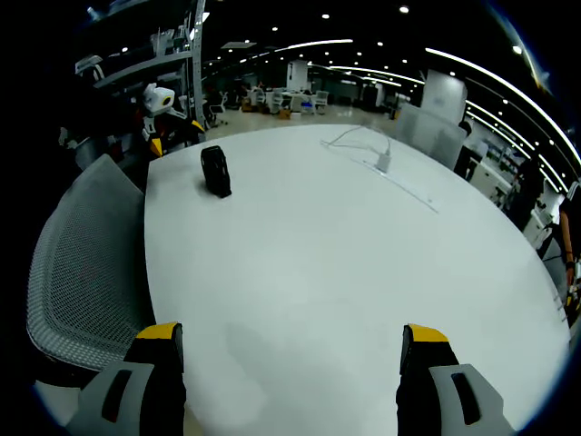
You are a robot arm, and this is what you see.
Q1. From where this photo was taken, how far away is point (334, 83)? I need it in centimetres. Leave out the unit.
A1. 408.6

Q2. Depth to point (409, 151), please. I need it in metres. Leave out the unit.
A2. 0.664

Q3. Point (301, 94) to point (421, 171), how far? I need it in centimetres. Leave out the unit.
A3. 439.5

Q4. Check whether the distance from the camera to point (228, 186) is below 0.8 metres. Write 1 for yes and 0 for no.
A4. 1

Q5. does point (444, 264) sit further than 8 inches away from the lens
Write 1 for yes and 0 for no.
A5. 1

